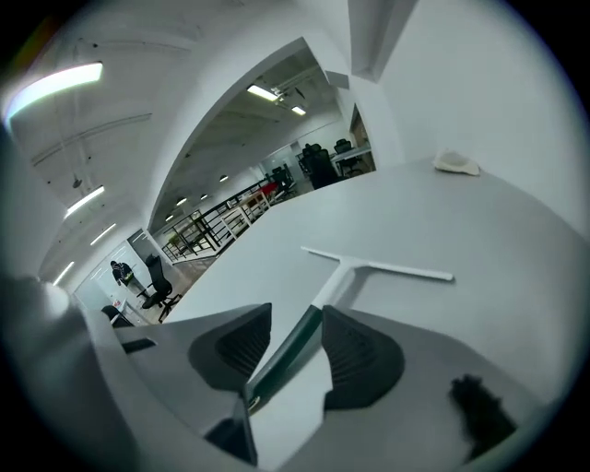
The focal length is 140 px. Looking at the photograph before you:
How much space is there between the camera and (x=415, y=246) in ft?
0.575

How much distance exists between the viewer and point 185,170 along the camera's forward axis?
4.090m

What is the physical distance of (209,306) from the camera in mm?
283

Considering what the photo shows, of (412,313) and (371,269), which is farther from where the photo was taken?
(371,269)

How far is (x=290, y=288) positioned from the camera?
0.230 m

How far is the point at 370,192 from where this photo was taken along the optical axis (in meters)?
0.420

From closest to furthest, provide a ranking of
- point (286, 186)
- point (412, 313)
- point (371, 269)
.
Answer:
point (412, 313) < point (371, 269) < point (286, 186)

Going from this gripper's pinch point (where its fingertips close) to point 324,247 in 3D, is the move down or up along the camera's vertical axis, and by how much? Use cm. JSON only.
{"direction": "up", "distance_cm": 3.0}

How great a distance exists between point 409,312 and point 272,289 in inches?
8.45

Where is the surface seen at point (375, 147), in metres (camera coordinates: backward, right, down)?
(-1.001, 0.695, -0.788)

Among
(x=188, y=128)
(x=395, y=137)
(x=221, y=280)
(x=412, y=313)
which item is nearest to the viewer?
(x=412, y=313)

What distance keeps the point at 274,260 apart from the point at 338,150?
4.371 metres

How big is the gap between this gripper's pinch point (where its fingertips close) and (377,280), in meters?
0.130

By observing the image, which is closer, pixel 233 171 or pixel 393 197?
pixel 393 197

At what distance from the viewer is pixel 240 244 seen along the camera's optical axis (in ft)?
1.841

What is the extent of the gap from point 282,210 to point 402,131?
1.051 metres

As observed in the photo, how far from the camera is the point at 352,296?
6.53 inches

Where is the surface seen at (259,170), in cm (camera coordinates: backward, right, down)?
(-503.8, -144.4, -260.7)

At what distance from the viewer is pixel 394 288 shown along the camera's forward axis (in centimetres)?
14.6

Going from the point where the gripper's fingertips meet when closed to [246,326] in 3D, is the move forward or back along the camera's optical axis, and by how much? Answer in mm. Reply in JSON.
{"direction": "back", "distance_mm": 39}

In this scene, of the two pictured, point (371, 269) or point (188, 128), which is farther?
point (188, 128)

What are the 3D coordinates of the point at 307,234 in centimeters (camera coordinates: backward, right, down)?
(-36.9, 2.9, -0.6)

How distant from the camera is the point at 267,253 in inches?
14.90

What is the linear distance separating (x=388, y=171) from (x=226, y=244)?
371.0cm

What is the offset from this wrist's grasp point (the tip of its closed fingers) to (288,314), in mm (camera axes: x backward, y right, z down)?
(-79, -5, 60)

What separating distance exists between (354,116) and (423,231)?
3142 mm

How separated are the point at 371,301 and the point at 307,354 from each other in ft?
0.314
